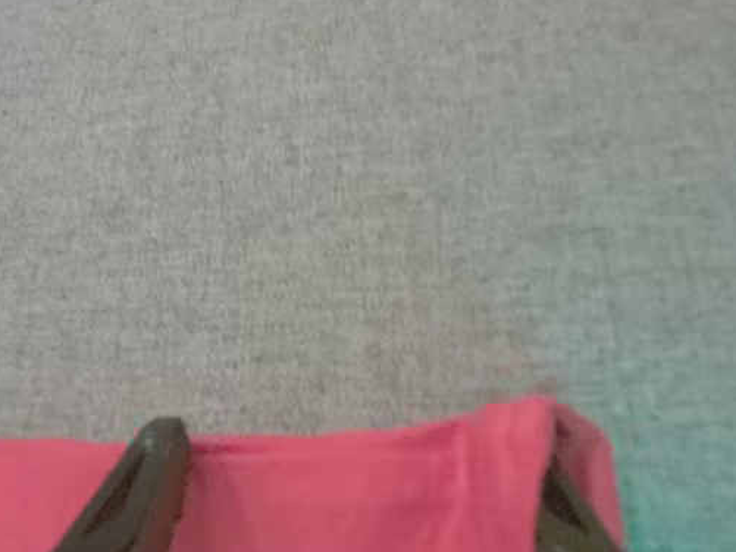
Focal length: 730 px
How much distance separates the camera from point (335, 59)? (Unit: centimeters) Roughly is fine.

14 cm

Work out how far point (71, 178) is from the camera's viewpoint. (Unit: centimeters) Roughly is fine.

14 cm

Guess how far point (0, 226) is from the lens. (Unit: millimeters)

133 mm

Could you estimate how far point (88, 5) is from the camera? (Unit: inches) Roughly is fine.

7 in

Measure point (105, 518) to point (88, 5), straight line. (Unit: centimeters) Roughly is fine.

13 cm

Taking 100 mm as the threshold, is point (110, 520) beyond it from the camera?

no

